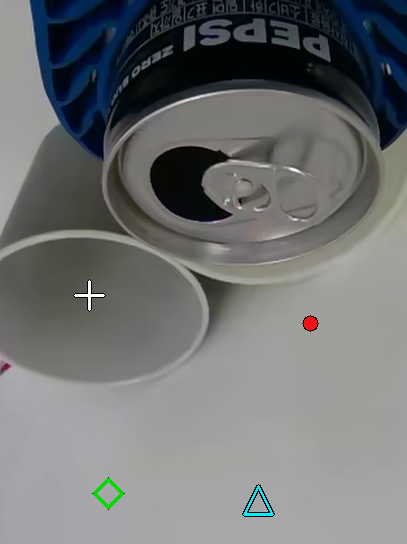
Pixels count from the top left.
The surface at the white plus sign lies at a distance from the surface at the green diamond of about 21.8 cm.
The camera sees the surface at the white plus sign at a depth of 58.7 cm.
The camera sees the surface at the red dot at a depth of 41.8 cm.
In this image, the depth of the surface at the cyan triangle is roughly 36.6 cm.
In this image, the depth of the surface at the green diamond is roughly 49.2 cm.
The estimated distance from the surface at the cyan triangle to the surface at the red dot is 14.7 cm.
